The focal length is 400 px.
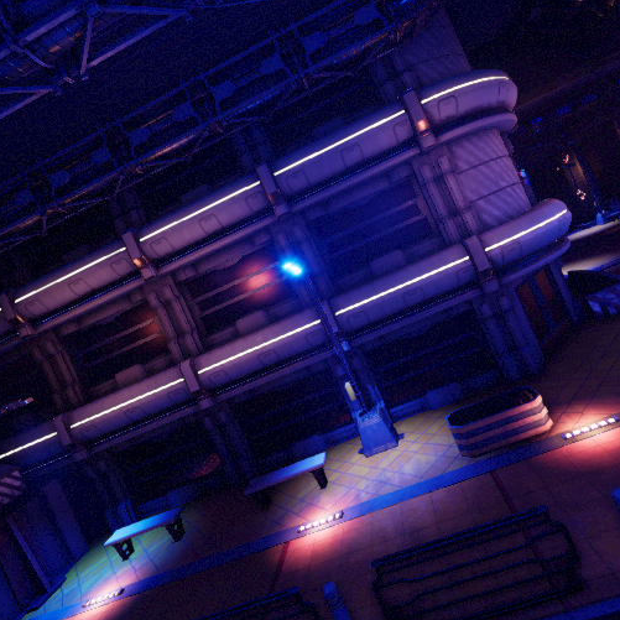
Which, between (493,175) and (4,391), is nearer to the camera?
(493,175)

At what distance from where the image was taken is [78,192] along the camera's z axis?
1047 centimetres

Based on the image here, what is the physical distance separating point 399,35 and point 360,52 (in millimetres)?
989

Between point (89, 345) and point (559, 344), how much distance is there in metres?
16.9

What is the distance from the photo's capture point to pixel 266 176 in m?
11.9

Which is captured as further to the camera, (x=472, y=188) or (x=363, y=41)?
(x=472, y=188)

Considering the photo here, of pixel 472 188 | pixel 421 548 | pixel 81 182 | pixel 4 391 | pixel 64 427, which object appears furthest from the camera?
pixel 4 391

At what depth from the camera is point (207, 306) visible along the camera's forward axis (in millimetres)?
14247

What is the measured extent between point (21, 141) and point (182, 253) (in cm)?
549

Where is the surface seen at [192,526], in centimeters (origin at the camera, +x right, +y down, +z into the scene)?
(-360, 665, 1287)

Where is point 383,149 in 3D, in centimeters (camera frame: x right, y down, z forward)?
(224, -490, 1163)

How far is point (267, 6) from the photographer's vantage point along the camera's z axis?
10.2m

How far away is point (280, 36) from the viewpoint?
9153 mm

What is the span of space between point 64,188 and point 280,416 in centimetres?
966

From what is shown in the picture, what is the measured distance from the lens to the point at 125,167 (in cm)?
1013

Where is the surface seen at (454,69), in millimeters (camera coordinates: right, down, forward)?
(4714, -7798, 12180)

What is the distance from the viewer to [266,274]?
45.1ft

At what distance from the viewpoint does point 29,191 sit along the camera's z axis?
35.1 feet

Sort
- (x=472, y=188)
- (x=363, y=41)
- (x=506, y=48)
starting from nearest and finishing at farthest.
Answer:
1. (x=363, y=41)
2. (x=472, y=188)
3. (x=506, y=48)

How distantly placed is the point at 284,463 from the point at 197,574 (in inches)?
180

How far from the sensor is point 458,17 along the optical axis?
14.7m

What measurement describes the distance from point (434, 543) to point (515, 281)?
31.1 feet
